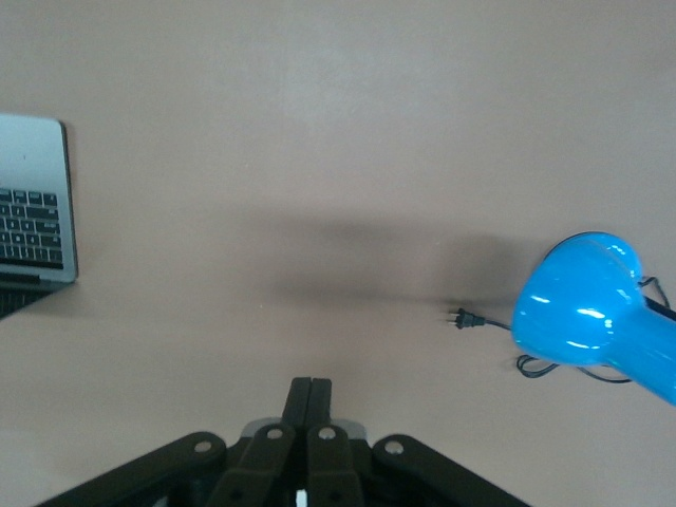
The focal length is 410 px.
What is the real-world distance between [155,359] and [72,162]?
0.953 feet

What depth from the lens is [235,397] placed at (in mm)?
611

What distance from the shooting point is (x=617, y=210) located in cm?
53.1

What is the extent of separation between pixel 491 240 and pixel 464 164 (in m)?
0.109

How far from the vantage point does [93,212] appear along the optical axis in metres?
0.532

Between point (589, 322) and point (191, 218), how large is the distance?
0.457 meters

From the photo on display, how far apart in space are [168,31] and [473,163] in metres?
0.398

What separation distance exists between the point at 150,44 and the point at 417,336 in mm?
504

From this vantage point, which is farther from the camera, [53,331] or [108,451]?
[108,451]

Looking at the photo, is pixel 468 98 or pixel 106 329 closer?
pixel 468 98

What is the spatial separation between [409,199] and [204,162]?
26.4 centimetres

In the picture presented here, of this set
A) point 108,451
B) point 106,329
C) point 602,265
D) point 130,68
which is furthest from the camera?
point 108,451

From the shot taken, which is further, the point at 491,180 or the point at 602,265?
the point at 491,180

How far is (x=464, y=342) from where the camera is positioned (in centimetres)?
58.5

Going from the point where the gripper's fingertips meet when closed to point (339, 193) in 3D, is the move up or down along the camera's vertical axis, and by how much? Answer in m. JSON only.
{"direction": "up", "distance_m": 0.138}

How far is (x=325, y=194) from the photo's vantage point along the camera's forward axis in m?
0.525

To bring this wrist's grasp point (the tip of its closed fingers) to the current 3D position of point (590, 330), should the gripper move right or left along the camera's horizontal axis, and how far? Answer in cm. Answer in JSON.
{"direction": "right", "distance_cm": 20.3}

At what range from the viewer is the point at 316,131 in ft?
1.652

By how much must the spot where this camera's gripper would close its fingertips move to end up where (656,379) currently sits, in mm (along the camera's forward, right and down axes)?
(114, 228, 26)

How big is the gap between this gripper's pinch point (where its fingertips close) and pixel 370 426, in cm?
50.7

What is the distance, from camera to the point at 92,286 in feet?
1.842

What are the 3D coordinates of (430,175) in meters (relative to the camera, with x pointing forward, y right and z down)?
(0.519, 0.114, -0.101)

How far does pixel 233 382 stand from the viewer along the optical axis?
60.4 cm

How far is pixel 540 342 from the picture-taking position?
0.338 metres

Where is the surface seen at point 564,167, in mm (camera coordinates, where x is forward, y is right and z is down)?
(515, 284, -111)

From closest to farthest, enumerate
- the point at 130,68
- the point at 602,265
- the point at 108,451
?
the point at 602,265 < the point at 130,68 < the point at 108,451

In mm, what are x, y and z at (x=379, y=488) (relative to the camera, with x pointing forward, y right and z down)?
(108, 10, 62)
